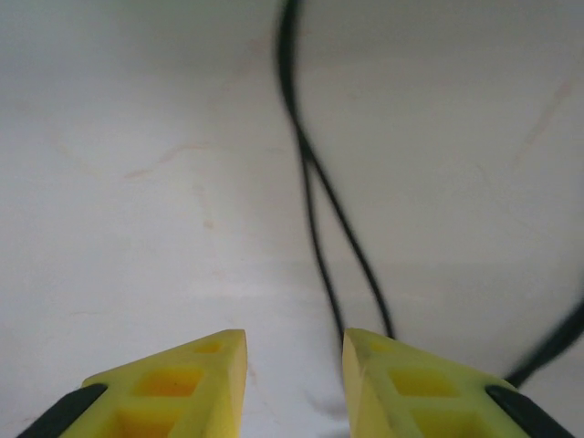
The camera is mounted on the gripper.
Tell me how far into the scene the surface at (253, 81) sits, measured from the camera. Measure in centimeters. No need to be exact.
14 cm

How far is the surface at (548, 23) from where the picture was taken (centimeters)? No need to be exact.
11 cm

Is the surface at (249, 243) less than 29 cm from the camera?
yes

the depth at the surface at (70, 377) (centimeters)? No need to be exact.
21 cm

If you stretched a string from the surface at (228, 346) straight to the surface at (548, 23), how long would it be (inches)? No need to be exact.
5 in

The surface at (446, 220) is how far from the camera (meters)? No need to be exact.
0.13 m

